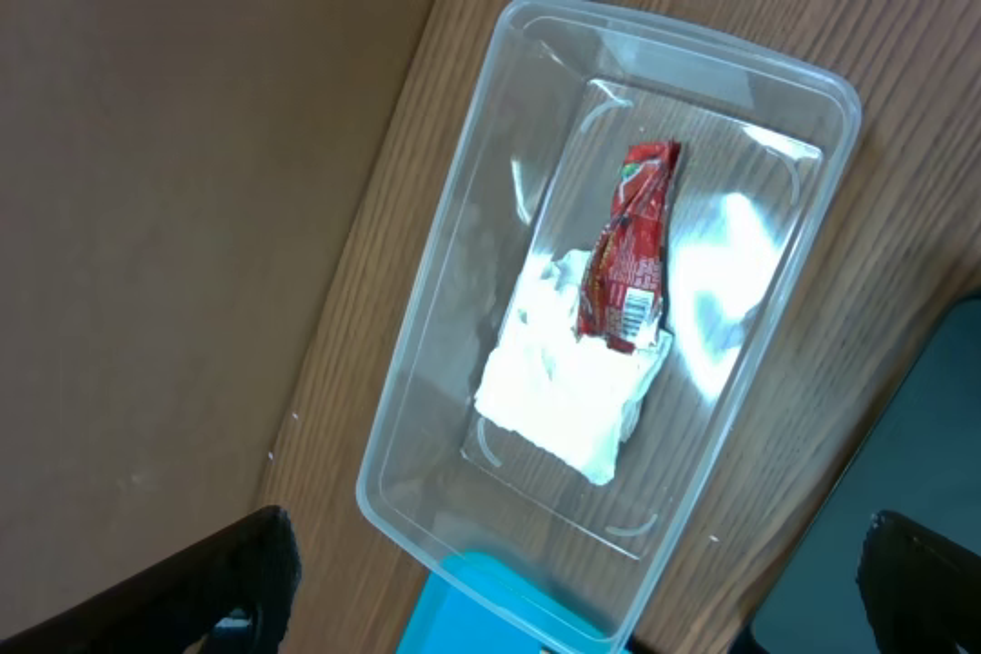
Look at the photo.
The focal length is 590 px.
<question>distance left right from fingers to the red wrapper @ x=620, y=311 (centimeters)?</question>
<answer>Right 2.5 centimeters.</answer>
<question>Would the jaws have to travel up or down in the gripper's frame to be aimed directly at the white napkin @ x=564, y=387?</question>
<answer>Down.</answer>
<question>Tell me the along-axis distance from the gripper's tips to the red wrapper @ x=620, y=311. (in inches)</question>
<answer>Approx. 10.1 inches.</answer>
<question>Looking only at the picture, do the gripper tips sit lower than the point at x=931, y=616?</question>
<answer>No.</answer>
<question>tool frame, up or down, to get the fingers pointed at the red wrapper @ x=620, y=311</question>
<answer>Down.</answer>
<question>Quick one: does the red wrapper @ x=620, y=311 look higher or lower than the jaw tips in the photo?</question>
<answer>Higher.</answer>
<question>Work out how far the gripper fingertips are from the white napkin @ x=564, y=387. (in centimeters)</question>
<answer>Approx. 29.4 centimeters.</answer>
